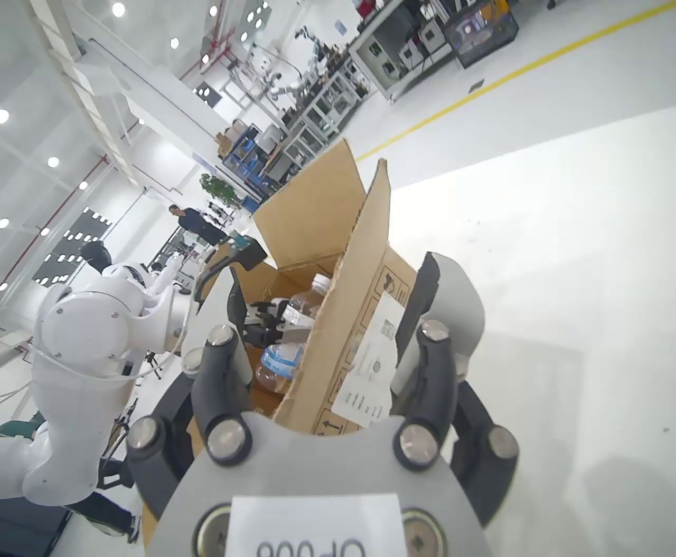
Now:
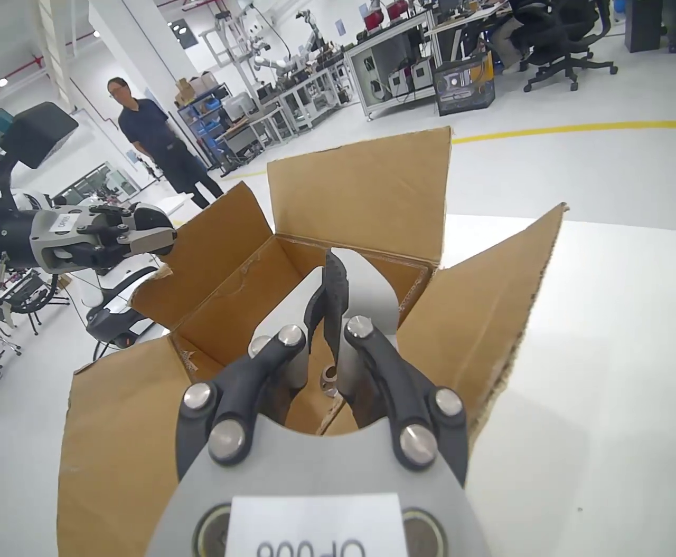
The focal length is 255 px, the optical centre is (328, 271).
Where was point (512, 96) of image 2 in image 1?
[536, 20]
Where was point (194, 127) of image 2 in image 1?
[238, 171]
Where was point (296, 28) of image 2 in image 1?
[299, 47]
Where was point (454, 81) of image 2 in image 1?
[468, 29]
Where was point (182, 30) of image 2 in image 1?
[206, 92]
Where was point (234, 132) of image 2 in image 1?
[272, 163]
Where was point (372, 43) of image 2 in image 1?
[372, 29]
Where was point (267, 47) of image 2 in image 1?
[279, 76]
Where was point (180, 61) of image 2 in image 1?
[212, 119]
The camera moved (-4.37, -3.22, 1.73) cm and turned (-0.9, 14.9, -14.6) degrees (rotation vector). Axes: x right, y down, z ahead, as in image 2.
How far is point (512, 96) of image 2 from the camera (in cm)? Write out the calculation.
In image 1: (536, 20)
Lens distortion: too large to triangulate
Estimated depth ≈ 211.3 cm
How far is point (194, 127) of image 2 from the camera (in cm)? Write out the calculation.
In image 1: (238, 171)
Lens distortion: small
Without the rotation = (238, 171) rotated by (0.9, -14.9, 14.6) degrees = (188, 122)
Shift in x = 188 - 194 = -6 px, too small to triangulate
Estimated depth ≈ 473.7 cm
